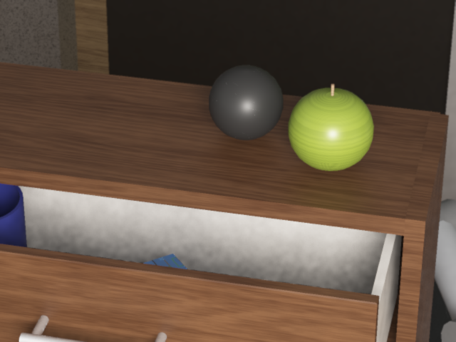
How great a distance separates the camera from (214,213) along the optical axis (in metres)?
1.510

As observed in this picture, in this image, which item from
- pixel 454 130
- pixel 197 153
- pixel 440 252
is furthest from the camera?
pixel 454 130

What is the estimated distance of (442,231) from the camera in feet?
6.163

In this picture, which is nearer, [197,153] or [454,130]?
[197,153]

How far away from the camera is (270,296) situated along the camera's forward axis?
1.316m

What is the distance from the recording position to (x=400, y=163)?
1.437m

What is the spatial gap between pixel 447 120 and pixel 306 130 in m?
0.174

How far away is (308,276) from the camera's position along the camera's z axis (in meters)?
1.524

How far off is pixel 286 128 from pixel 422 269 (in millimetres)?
189

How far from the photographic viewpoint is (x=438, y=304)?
2275 mm

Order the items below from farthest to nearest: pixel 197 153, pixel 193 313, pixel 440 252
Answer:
1. pixel 440 252
2. pixel 197 153
3. pixel 193 313

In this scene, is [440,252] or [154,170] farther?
[440,252]

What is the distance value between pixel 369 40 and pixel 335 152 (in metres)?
2.158

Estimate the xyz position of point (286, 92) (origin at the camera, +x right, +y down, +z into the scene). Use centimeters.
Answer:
(13.1, -17.4, 365.2)

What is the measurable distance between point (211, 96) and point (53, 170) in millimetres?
154

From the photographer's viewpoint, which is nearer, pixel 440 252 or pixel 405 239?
pixel 405 239

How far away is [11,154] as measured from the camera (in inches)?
56.96

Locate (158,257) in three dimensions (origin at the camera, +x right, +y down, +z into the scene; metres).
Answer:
(-0.066, 0.082, 1.551)

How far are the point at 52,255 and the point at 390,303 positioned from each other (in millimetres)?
308

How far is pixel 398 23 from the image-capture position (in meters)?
3.478

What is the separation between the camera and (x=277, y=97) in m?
1.441

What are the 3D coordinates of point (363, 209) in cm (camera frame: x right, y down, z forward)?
(11.4, 3.2, 137.6)

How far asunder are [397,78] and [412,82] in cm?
3.2
